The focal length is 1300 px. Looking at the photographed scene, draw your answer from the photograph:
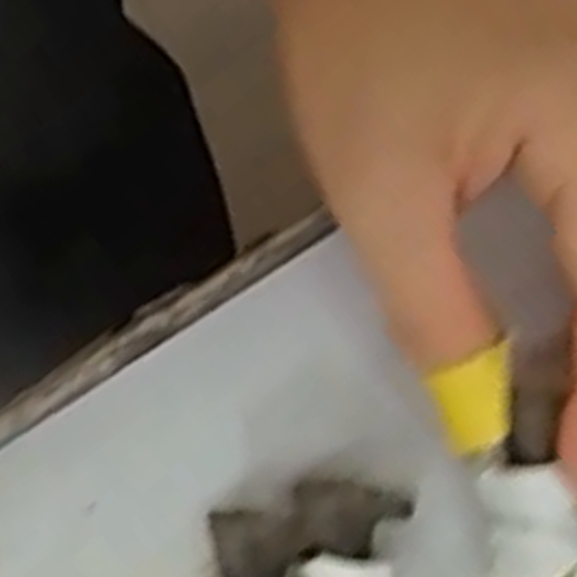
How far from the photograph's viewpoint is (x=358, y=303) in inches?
11.13

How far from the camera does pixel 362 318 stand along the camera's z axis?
0.28 meters

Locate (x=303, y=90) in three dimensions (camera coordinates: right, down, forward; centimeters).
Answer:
(0.3, -3.9, 25.7)

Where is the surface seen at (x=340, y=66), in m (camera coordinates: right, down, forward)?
(0.010, -0.042, 0.251)

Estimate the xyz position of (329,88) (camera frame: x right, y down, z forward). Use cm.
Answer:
(0.8, -3.8, 25.2)

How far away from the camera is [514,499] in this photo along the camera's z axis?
0.829 ft

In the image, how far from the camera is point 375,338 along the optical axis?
281mm

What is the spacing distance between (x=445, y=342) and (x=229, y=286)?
5.9 centimetres

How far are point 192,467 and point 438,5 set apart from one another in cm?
10.7

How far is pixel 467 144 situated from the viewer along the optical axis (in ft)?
0.78

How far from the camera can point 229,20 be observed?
678mm

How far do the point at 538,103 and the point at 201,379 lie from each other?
96 millimetres

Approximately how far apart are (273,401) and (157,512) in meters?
0.03

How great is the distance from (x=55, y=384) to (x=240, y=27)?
420 millimetres

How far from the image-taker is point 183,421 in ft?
0.92

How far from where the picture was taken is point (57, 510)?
0.888ft

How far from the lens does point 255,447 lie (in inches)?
10.94
